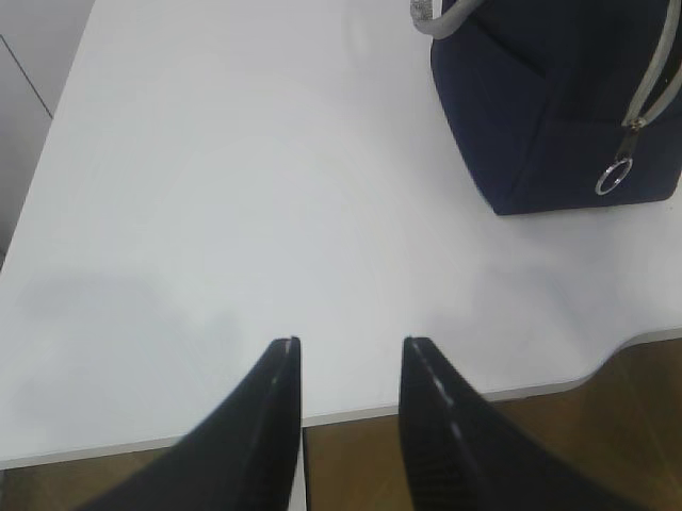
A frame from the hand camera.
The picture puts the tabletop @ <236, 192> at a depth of 0.43 m.
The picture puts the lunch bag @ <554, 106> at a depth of 0.33 m.
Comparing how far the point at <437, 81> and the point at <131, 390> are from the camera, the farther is the point at <437, 81>.
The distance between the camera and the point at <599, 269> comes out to 0.37 m.
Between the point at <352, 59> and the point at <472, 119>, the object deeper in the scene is the point at <352, 59>.
